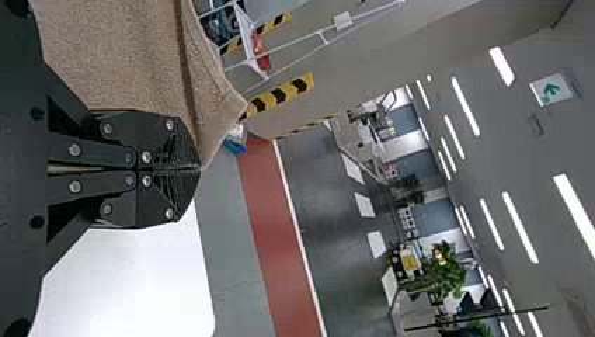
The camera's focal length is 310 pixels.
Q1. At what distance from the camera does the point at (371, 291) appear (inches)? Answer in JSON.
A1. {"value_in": 202.0}

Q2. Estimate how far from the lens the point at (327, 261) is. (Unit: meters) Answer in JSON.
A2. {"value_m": 3.670}

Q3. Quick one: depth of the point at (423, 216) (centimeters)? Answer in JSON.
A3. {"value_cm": 1431.7}

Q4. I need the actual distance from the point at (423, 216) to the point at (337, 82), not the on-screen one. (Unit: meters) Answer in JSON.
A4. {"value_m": 13.391}

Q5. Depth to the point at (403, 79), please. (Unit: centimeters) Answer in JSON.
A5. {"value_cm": 268.8}

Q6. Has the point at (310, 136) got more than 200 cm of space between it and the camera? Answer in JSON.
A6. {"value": true}

